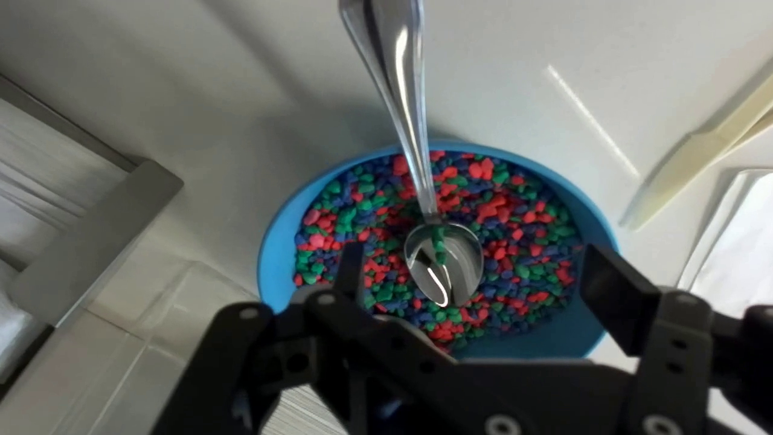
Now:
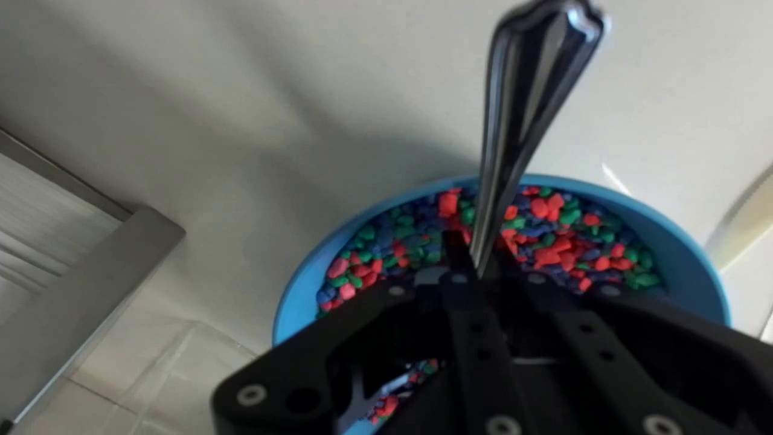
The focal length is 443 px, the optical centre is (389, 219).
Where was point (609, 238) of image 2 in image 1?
[532, 196]
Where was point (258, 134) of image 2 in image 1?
[244, 99]
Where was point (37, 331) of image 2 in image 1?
[66, 260]
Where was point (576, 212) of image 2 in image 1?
[505, 174]
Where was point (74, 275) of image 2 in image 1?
[92, 217]
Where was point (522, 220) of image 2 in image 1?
[463, 178]
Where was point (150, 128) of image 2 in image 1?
[150, 92]
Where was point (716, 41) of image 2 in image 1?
[635, 29]
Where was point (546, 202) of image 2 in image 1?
[480, 164]
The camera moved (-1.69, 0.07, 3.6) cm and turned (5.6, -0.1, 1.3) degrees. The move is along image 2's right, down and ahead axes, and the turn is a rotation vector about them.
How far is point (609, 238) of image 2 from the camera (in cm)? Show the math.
In image 1: (532, 196)
Lens distortion: small
With the camera's turn undone = (532, 196) rotated by (-5.6, 0.1, -1.3) degrees = (533, 236)
Disparity in x = 533 − 609 = -76 px
Pixels from centre = 533 − 389 = 144 px
Depth = (focal length × move right − pixels from centre × move ahead) / disparity = (443 × (-1.69) − 144 × 3.6) / (-76) = (-748.67 − 518.4) / (-76) = -1267.07 / (-76) = 16.7 cm
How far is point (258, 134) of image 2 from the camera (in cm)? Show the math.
In image 1: (244, 99)
Lens distortion: small
With the camera's turn undone = (244, 99) rotated by (-5.6, 0.1, -1.3) degrees = (246, 148)
Disparity in y = 148 − 134 = 14 px
Pixels from centre = 148 − 219 = -71 px
Depth = (focal length × move down − pixels from centre × move ahead) / disparity = (443 × 0.07 − (-71) × 3.6) / 14 = (31.01 − (-255.6)) / 14 = 286.61 / 14 = 20.5 cm
